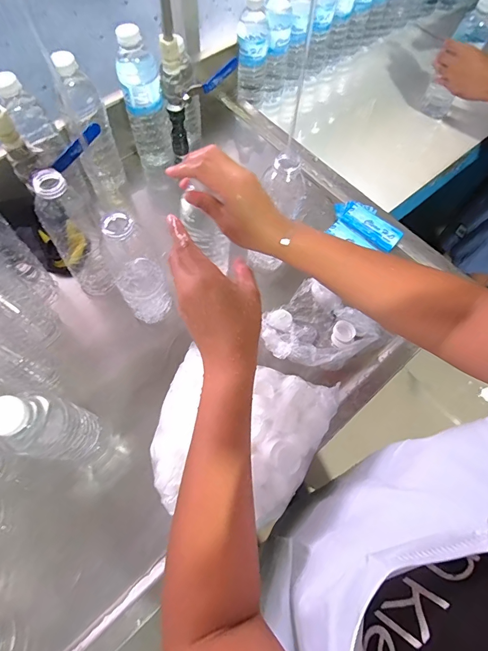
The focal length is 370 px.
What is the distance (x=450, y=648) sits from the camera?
0.579ft

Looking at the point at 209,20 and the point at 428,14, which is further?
the point at 428,14

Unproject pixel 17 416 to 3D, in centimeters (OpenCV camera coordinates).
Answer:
(-18.5, 7.4, 30.3)

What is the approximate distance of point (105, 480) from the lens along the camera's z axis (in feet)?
1.55

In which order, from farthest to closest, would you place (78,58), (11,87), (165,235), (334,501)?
(165,235), (78,58), (11,87), (334,501)

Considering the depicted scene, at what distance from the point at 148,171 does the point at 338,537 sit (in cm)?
64.9

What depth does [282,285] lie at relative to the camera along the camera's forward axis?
2.024 ft

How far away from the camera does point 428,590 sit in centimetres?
20.7

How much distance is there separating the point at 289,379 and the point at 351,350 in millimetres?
121

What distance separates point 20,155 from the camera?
0.49 m

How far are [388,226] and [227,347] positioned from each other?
44.5 centimetres

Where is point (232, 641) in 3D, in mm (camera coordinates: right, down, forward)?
(-8, 216, 254)

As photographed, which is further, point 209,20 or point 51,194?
point 209,20

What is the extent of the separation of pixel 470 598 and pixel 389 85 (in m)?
1.02

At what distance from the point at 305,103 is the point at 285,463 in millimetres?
856

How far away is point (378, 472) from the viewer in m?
0.35

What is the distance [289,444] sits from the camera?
430 mm

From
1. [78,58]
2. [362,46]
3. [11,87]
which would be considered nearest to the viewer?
[11,87]

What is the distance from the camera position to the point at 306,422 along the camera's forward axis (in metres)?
0.45

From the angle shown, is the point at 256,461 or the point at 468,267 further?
the point at 468,267

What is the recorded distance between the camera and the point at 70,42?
22.96 inches

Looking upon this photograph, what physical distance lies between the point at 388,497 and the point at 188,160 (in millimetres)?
372

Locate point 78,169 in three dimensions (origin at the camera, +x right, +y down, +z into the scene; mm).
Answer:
(-264, -249, 596)
